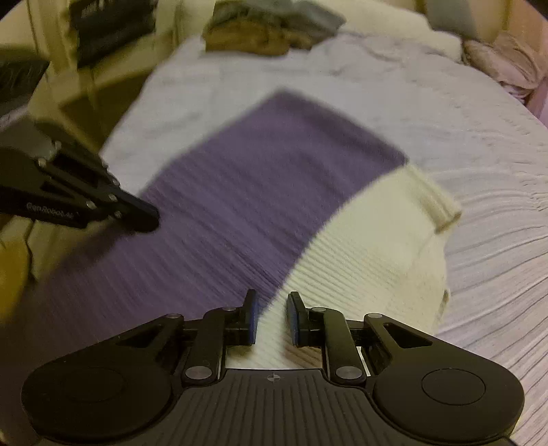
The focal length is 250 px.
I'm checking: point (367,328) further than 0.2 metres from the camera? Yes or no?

No

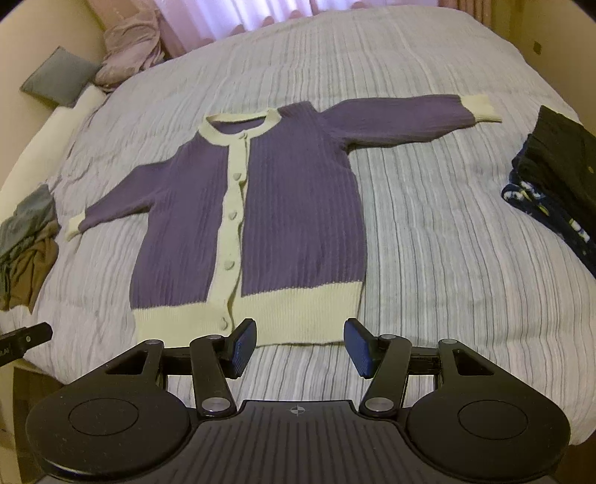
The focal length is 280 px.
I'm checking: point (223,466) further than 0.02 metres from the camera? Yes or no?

Yes

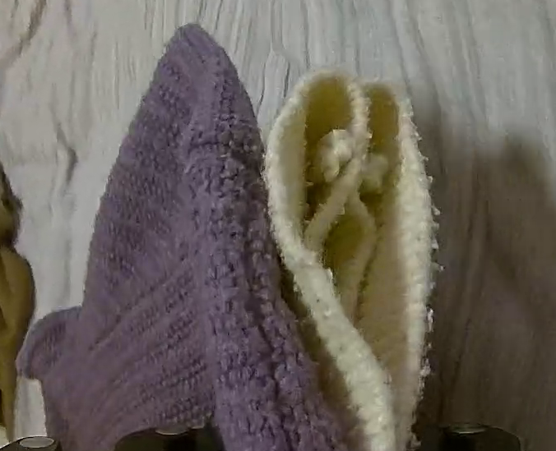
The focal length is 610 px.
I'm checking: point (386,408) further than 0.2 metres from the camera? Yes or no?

No

